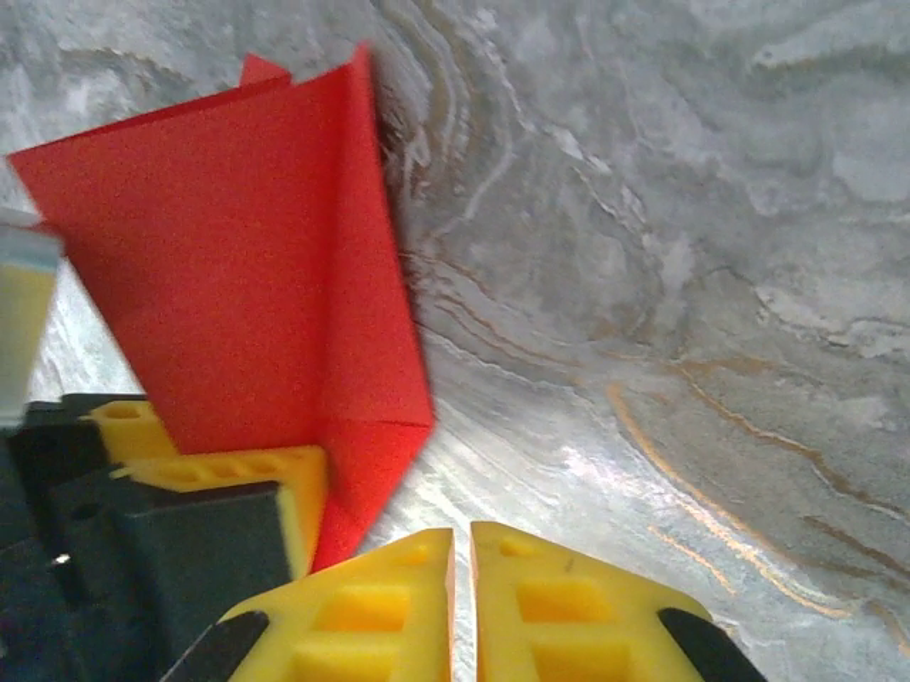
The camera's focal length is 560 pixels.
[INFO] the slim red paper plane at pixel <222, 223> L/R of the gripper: left
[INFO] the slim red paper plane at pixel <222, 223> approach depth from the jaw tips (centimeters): 7
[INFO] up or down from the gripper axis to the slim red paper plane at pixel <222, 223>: up
